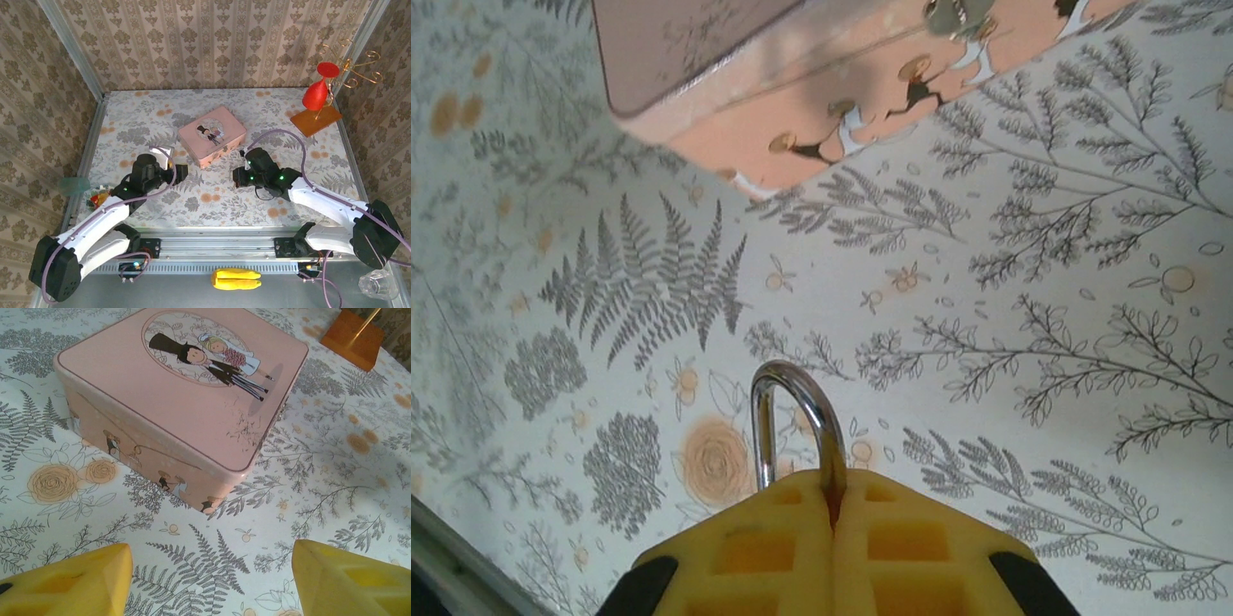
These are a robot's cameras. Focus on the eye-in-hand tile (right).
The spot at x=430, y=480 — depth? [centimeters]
33.5cm.

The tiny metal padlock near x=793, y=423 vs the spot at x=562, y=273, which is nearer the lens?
The tiny metal padlock near x=793, y=423.

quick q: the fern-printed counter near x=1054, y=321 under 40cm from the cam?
Yes.

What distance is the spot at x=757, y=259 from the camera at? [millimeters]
245mm.

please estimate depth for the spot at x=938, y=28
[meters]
0.171m.

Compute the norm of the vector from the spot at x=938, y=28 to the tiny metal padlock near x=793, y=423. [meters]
0.165m.

